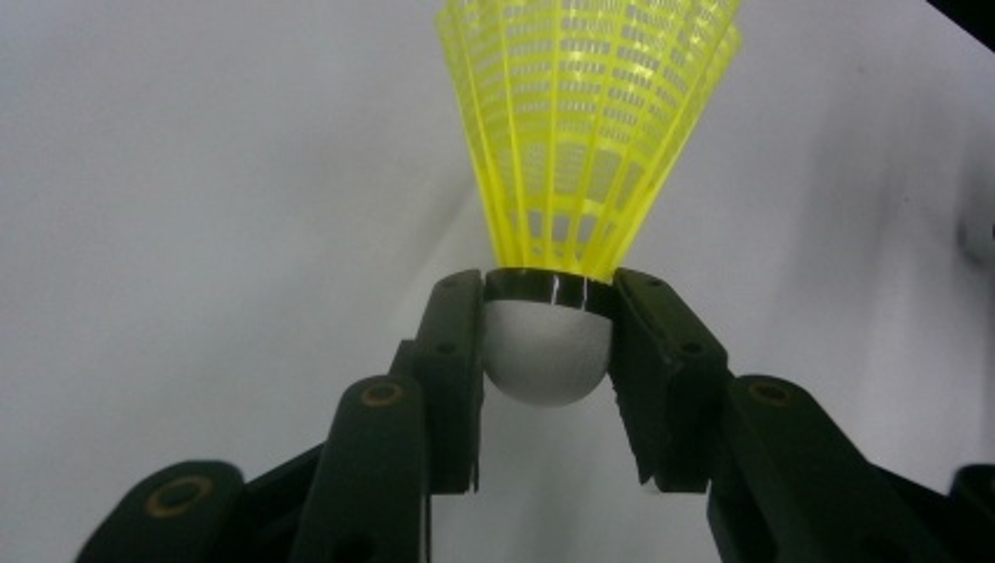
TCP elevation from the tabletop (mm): 47
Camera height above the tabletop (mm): 151
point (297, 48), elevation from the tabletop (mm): 0
